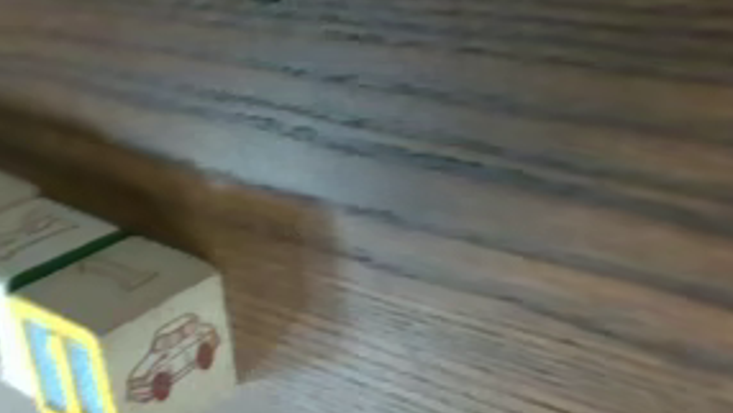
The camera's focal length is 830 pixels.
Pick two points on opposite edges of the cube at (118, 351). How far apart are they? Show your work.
Real size ≈ 4.2 cm
Edge pixels: (37, 392), (222, 299)
Size in the image = sqrt((222 - 37)^2 + (392 - 299)^2) = 207 px
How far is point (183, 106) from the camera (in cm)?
15.3
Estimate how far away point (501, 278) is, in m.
0.124
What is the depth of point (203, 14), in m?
0.140
